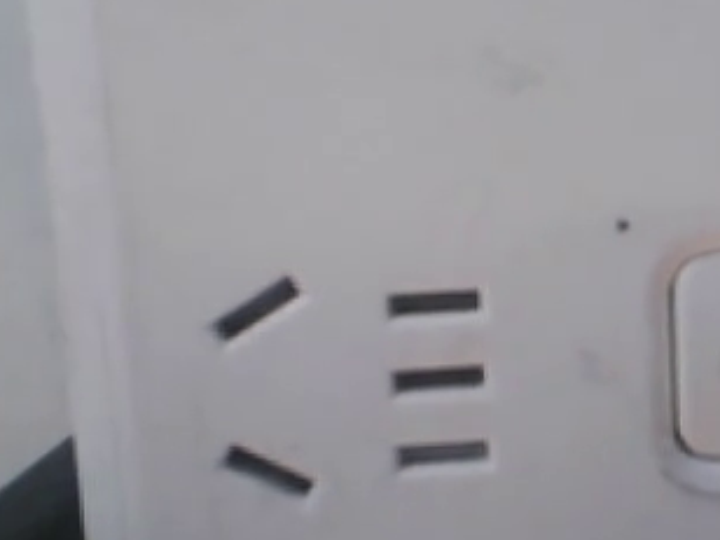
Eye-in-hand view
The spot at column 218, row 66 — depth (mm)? 89 mm
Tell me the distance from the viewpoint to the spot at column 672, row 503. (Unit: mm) 93 mm
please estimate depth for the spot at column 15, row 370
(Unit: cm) 13.0 cm
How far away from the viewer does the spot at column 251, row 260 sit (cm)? 9.2 cm
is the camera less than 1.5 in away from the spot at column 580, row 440 no
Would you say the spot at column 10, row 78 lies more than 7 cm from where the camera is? yes
